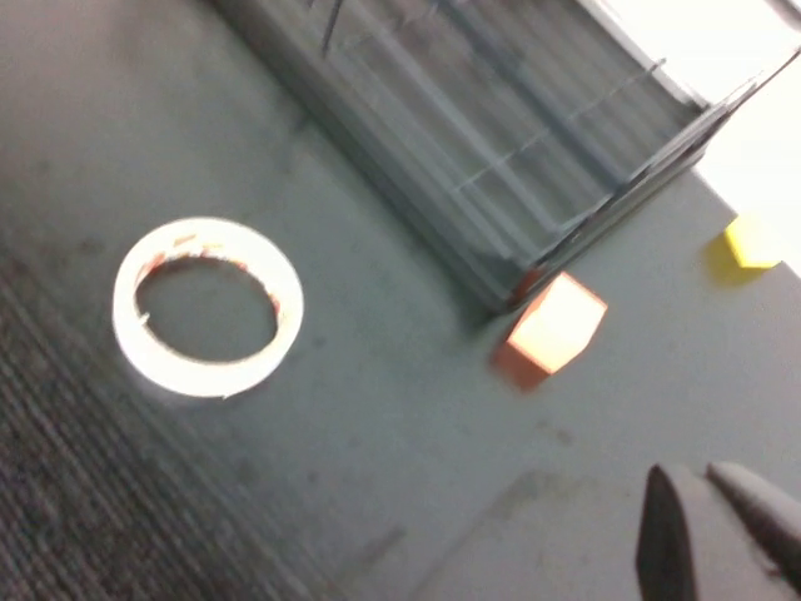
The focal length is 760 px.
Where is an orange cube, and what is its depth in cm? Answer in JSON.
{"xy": [557, 326], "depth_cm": 45.3}
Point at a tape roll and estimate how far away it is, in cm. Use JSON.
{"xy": [198, 237], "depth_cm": 41.7}
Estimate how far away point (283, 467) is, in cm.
38.5
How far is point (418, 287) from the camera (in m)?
0.473
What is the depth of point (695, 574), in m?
0.087
